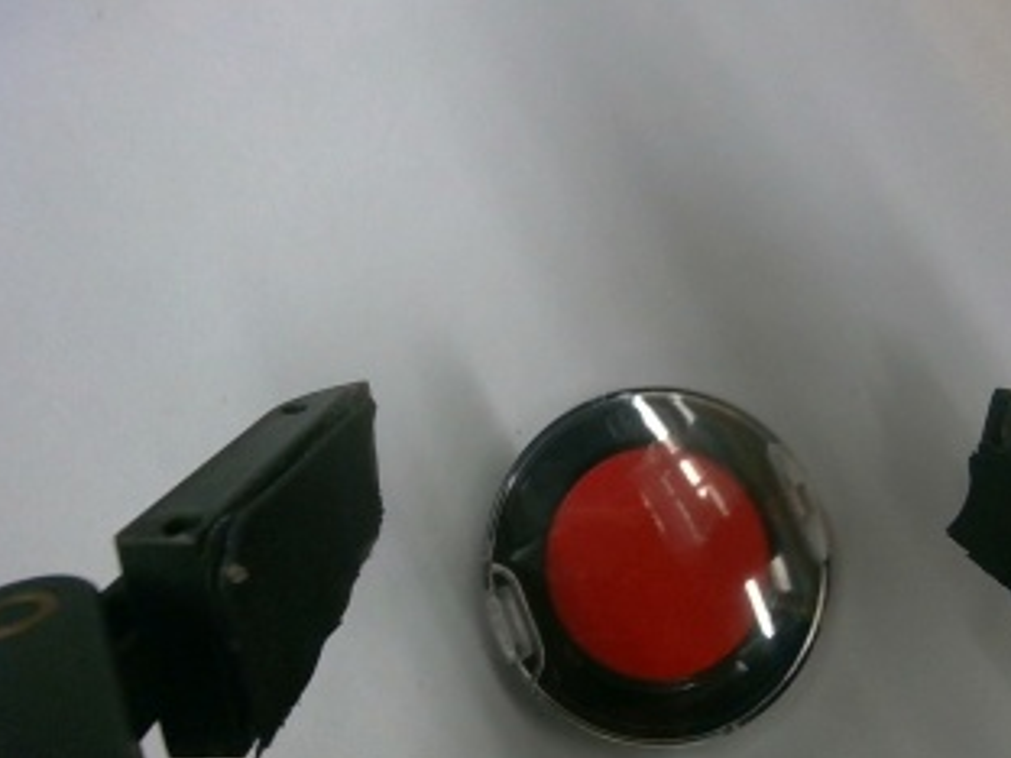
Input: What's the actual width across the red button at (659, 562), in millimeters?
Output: Close to 37 mm.
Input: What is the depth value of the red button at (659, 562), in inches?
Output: The camera is 5.0 in from the red button at (659, 562).
